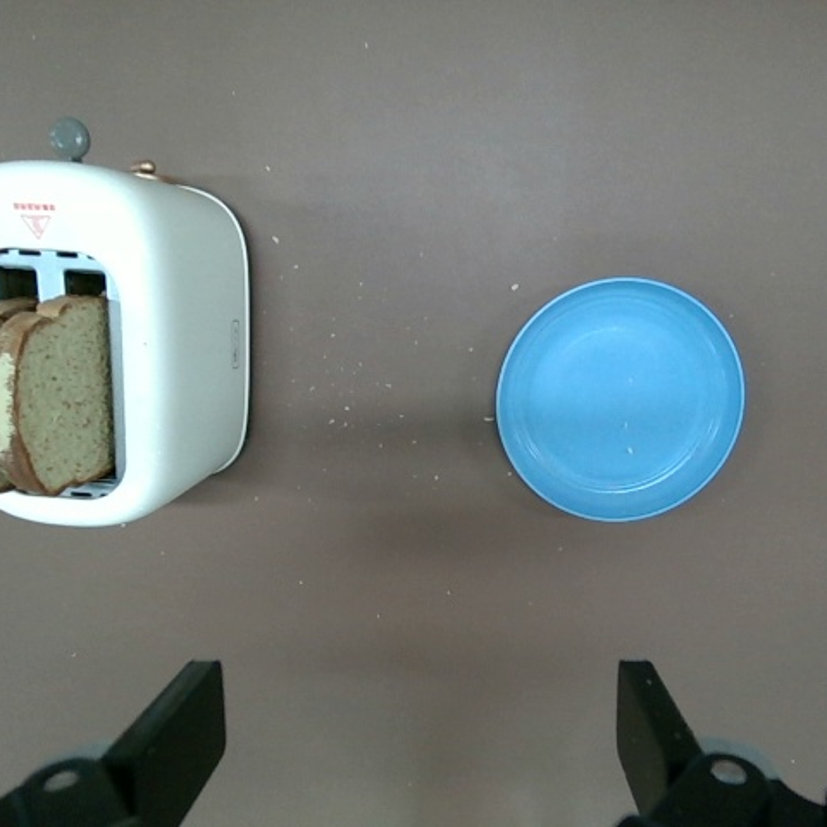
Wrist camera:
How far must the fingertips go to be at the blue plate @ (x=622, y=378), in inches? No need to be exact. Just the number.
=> 16
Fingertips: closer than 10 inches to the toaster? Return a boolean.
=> false
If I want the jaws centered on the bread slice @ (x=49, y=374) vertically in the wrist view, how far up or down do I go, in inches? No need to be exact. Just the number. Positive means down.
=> -3
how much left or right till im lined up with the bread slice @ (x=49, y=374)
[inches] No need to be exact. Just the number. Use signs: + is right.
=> -8
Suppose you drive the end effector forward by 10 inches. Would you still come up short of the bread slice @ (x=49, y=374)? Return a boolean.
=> false
